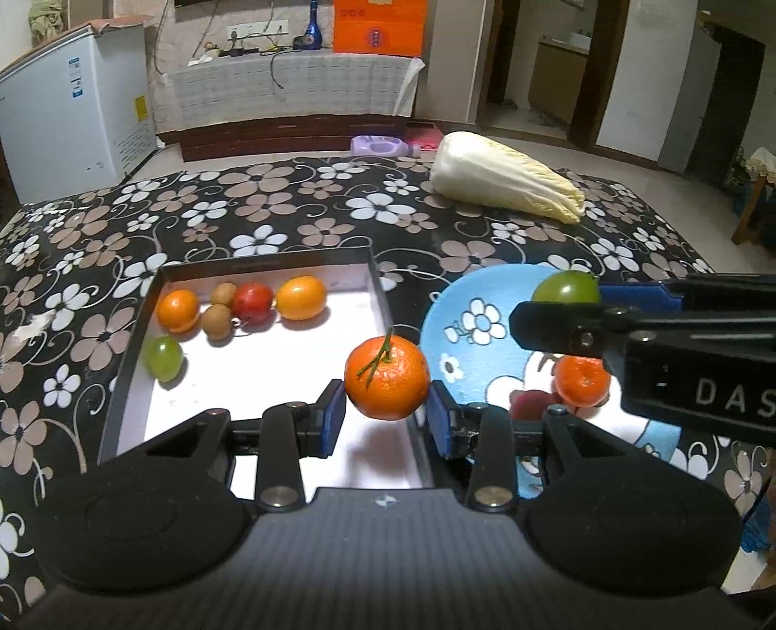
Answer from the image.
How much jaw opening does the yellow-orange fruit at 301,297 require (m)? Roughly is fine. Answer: Around 0.04 m across.
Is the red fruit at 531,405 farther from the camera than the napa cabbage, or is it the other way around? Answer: I think the napa cabbage.
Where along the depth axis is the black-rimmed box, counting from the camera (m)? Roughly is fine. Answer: Close to 0.19 m.
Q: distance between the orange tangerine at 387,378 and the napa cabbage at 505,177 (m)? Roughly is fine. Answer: Around 0.33 m, point to point.
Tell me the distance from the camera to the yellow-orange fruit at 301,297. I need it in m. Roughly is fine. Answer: 0.25 m, roughly.
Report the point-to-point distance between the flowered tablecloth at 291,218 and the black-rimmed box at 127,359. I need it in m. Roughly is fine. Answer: About 0.24 m, straight-line.
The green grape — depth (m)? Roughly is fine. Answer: 0.21 m, roughly.
